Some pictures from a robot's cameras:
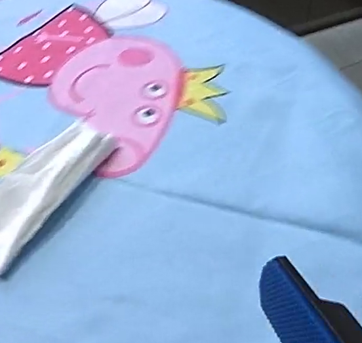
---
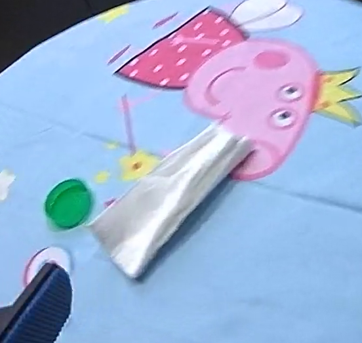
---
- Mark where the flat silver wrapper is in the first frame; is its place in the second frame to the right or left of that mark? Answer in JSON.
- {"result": "right"}
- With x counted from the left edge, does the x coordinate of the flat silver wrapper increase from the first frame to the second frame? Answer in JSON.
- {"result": "yes"}
